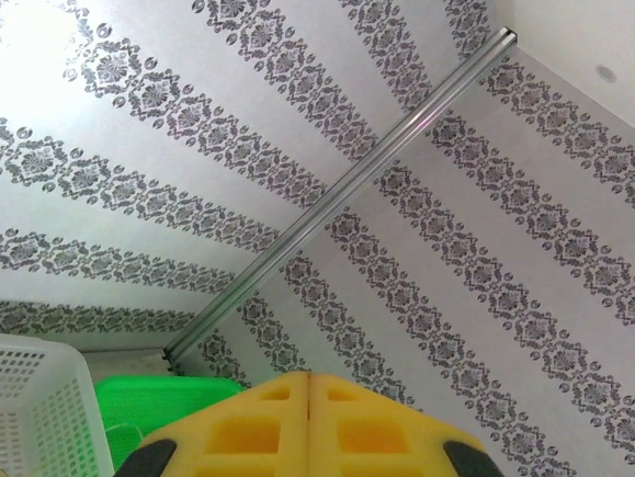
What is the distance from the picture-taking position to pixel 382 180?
0.857m

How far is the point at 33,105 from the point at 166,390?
19.98 inches

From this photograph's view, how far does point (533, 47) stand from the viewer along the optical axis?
74.6cm

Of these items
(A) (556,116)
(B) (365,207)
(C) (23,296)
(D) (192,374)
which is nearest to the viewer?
(C) (23,296)

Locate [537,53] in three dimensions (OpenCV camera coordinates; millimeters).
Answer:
(383, -322, 752)

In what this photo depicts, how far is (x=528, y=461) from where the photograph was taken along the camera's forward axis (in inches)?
26.70

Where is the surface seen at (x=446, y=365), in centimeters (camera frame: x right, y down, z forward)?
(22.4, 22.1, 75.3)

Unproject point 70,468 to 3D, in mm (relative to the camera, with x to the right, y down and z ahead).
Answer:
(-316, 295, 539)

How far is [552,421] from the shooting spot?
673 millimetres

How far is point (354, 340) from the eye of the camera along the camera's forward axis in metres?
0.829

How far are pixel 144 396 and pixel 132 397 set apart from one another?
0.073 feet

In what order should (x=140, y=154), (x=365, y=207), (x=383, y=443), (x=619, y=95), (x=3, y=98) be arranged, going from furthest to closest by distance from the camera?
1. (x=365, y=207)
2. (x=619, y=95)
3. (x=140, y=154)
4. (x=3, y=98)
5. (x=383, y=443)

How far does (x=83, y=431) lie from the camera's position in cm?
55.7

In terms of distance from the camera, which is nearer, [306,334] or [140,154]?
[140,154]

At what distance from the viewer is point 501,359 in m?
0.717

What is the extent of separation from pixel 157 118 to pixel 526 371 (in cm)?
66.6

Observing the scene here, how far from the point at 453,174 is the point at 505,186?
0.092 meters

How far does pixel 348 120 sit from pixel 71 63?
44.3cm

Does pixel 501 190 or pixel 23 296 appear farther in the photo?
pixel 501 190

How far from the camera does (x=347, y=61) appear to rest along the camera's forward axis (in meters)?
0.630

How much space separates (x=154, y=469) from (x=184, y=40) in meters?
0.486

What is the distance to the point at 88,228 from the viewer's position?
57.8 centimetres

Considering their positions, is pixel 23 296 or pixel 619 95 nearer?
pixel 23 296
